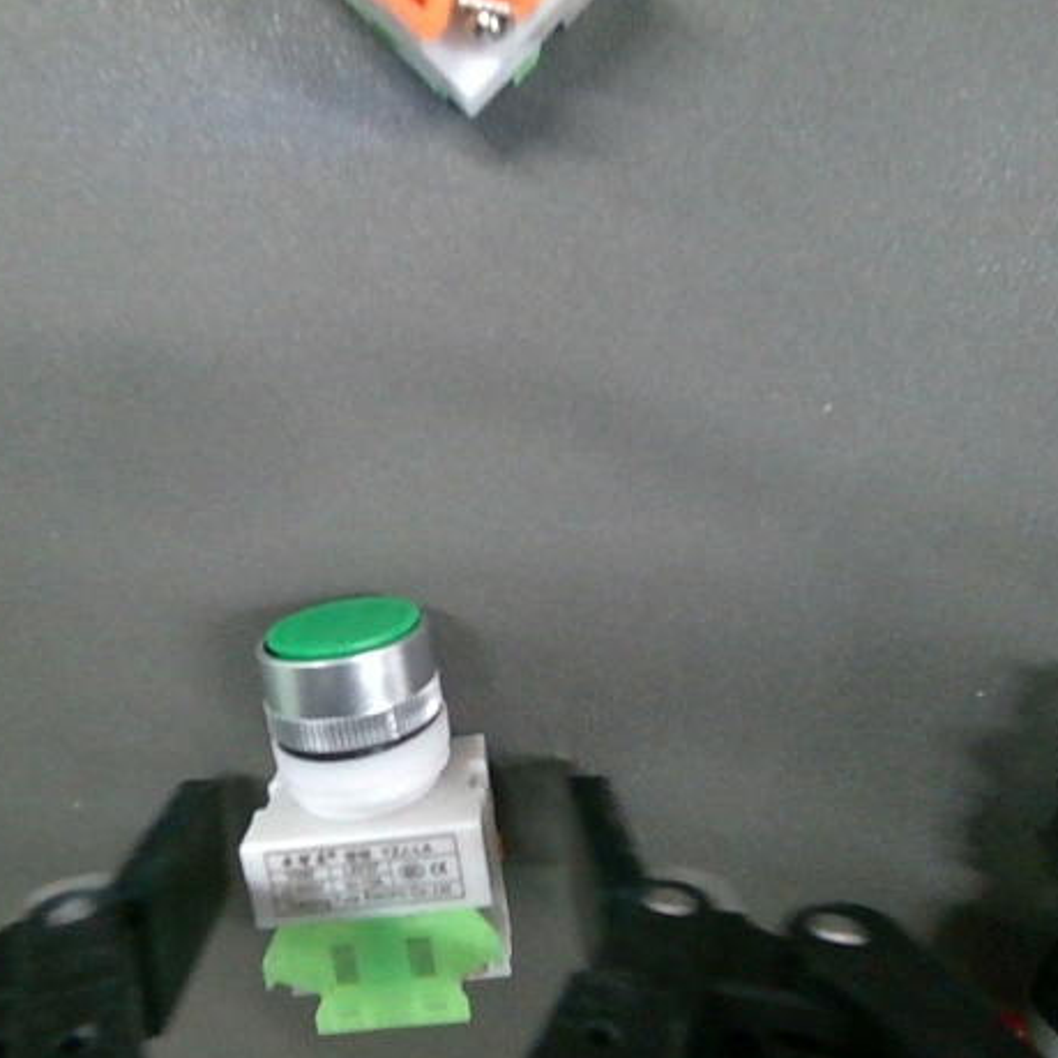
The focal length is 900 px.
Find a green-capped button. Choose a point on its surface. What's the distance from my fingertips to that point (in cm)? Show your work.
Where the fingertips would meet: at (398, 859), depth ≈ 16.4 cm
Green-capped button: at (342, 628), depth ≈ 14.1 cm
Ahead = object depth - fingertip depth = 14.1 - 16.4 = -2.3 cm
Right of the fingertips ≈ -0.7 cm
Down from the fingertips ≈ -4.5 cm
Distance = √(ahead² + right² + down²) = √((-2.3)² + (-0.7)² + (-4.5)²) = 5.1 cm
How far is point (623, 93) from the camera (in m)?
0.14
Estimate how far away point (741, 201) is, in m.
0.14
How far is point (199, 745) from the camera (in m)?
0.16
